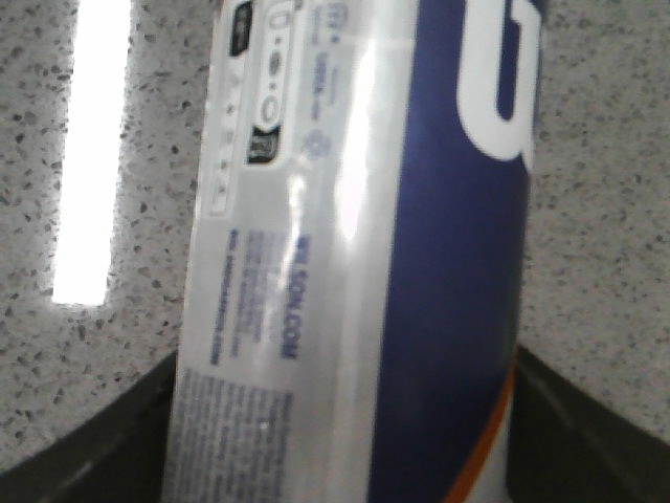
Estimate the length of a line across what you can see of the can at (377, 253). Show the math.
Real size ~ 5.5 cm
Edges: (191, 239), (520, 264)
Size in the image = sqrt((520 - 191)**2 + (264 - 239)**2) = 330 px
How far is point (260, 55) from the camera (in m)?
0.079
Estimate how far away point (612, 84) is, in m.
0.169
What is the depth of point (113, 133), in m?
0.133
